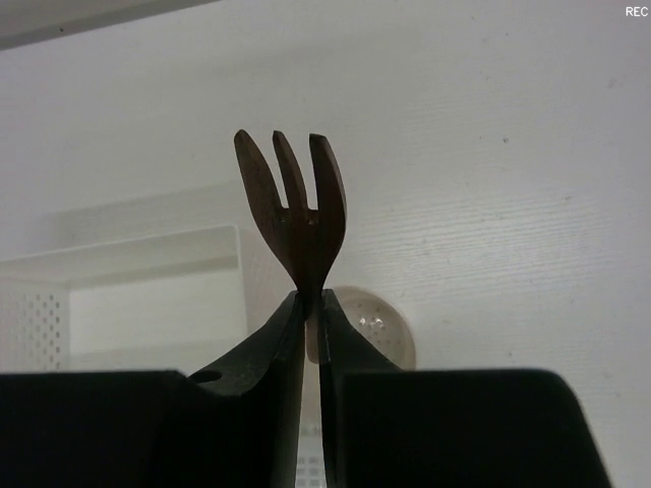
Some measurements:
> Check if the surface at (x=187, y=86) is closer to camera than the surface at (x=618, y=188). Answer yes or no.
no
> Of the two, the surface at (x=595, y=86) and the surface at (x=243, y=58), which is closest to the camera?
the surface at (x=595, y=86)
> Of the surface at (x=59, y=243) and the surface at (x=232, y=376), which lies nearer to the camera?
the surface at (x=232, y=376)
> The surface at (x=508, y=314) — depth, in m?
0.276m
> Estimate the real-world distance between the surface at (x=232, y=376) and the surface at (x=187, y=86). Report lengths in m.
0.340m
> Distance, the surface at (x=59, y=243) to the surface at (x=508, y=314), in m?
0.372m
